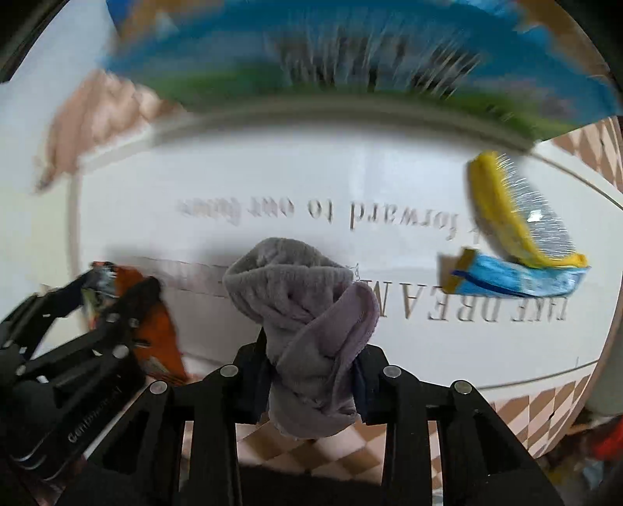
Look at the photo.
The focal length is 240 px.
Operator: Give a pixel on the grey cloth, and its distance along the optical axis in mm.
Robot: (308,311), 91 millimetres
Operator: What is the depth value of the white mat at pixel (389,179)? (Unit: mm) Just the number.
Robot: 151
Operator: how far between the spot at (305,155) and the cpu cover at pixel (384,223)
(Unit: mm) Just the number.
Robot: cpu cover not found
